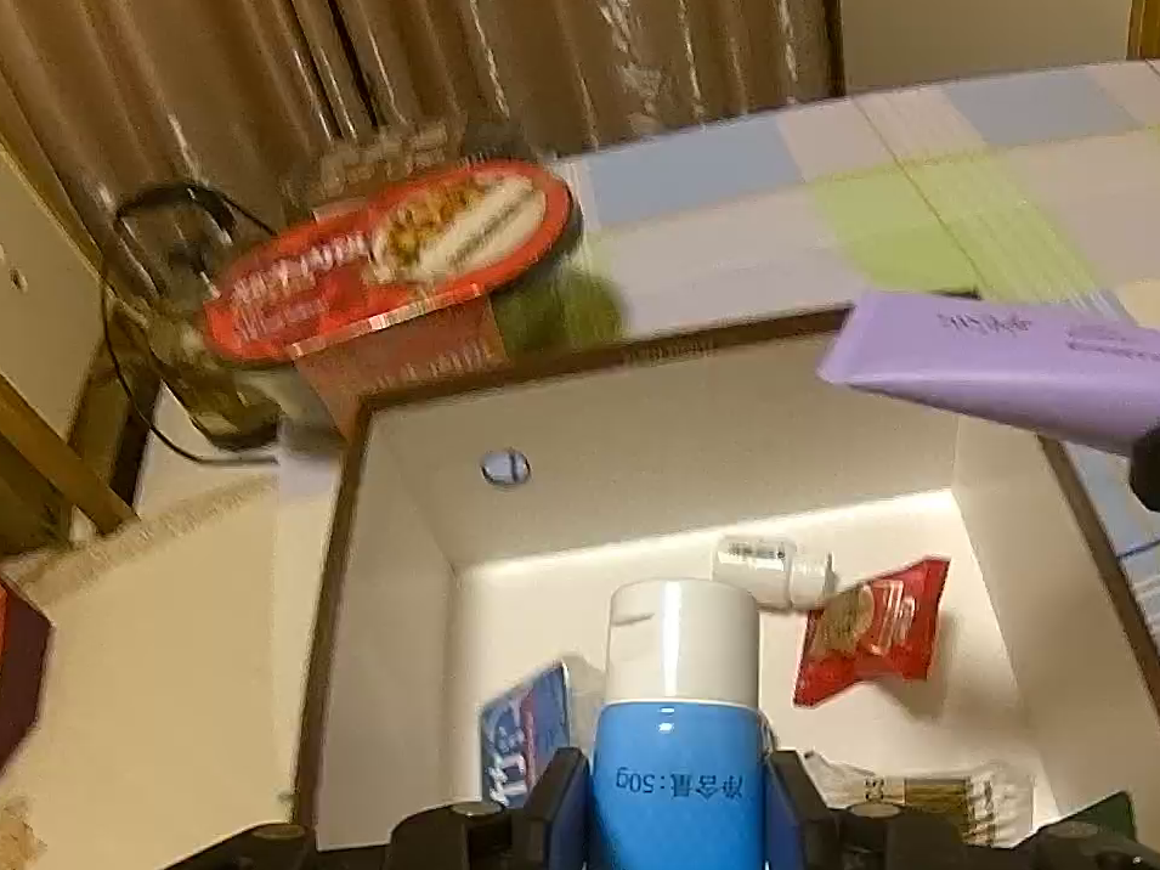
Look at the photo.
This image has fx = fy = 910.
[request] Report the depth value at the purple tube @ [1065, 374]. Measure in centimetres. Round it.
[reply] Approximately 16 cm.
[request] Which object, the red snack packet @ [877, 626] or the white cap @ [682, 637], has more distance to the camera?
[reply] The red snack packet.
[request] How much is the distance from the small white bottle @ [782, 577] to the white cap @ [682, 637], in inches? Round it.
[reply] Approximately 9 in.
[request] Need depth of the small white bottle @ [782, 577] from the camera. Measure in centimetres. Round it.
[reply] Approximately 37 cm.
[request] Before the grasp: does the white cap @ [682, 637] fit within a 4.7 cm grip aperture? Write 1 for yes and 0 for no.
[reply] 1
